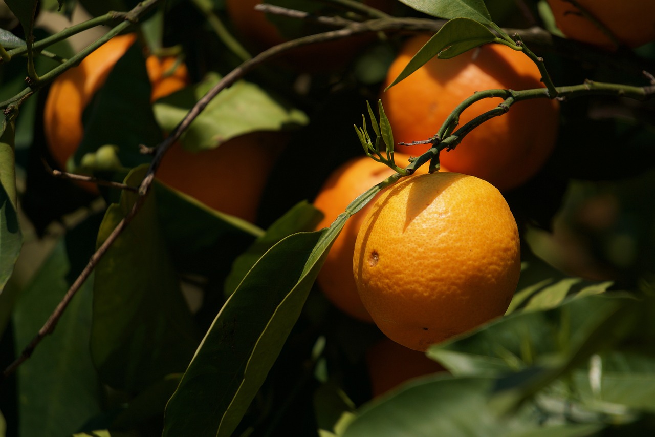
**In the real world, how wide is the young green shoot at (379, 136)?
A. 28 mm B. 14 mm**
B

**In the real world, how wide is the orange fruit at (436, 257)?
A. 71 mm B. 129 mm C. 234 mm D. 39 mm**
A

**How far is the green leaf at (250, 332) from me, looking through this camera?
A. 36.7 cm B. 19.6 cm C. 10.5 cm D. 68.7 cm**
A

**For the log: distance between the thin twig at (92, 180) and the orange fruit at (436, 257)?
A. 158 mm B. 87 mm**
A

